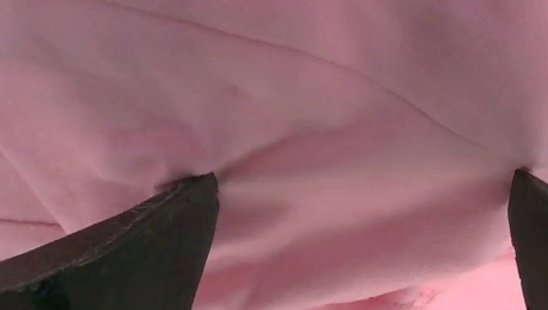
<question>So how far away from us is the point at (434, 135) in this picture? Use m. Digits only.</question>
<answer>0.14</answer>
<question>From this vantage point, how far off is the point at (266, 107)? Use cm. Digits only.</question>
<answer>14</answer>
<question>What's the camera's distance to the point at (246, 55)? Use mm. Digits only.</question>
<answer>130</answer>
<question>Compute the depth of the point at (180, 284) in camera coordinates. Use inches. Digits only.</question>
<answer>5</answer>
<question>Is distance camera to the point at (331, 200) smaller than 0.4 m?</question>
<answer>yes</answer>
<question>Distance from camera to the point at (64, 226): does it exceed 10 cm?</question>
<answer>yes</answer>
